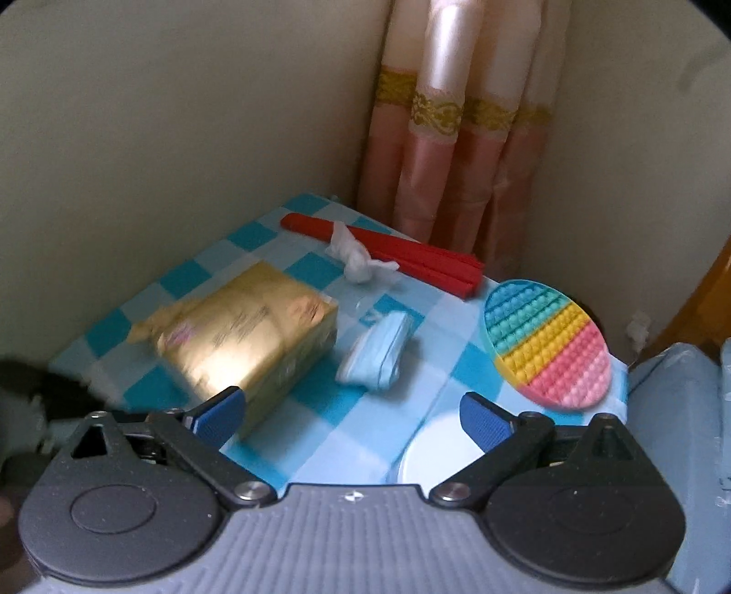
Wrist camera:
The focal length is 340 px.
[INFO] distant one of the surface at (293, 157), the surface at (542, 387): the surface at (293, 157)
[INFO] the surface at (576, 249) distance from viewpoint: 0.90 meters
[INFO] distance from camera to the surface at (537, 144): 0.72 meters
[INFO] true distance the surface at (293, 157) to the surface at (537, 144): 0.67 meters
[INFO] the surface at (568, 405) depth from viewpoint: 0.30 meters
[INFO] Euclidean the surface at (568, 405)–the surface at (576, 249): 0.82 meters
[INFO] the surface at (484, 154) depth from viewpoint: 0.49 meters
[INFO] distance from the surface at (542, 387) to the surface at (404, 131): 0.45 meters
